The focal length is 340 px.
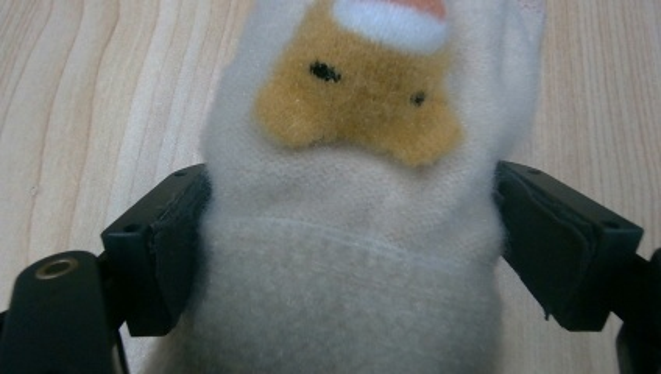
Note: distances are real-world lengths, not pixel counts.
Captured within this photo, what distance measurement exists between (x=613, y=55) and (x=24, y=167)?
0.215 meters

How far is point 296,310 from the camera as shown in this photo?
0.060 meters

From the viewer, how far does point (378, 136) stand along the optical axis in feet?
0.229

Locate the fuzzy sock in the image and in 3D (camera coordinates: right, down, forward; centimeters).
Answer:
(351, 194), at (0.4, 0.1, 6.6)

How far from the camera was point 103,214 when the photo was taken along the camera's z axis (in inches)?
4.33

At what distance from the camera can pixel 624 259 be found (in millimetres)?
61

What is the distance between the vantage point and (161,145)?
116 millimetres

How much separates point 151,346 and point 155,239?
0.043 metres

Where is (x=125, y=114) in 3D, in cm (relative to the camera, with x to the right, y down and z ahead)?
(-7.3, -2.6, 11.9)

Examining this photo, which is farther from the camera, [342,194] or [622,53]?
[622,53]

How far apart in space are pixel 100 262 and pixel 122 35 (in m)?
0.103

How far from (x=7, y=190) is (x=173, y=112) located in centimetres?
6.0

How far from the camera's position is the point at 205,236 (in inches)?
2.91

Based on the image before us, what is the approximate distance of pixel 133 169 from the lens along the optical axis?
114mm

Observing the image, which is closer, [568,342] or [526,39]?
[568,342]

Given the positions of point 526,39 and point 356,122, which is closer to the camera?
point 356,122

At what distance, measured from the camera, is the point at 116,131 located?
0.386 ft

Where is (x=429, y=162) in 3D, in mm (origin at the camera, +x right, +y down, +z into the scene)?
(20, -5, 69)
